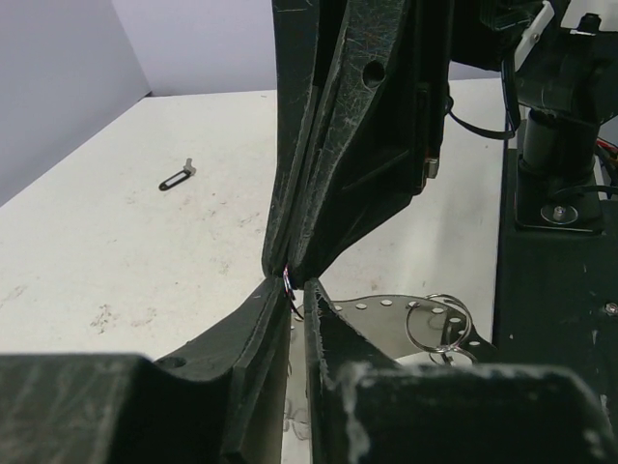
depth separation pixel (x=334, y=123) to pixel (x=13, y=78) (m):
0.52
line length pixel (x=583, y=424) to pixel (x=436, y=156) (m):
0.18
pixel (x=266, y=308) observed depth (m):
0.11
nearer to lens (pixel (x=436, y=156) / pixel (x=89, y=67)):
pixel (x=436, y=156)
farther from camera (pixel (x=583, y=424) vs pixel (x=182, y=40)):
pixel (x=182, y=40)
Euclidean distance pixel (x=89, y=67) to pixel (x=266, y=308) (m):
0.87
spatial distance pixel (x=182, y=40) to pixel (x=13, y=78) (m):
0.31
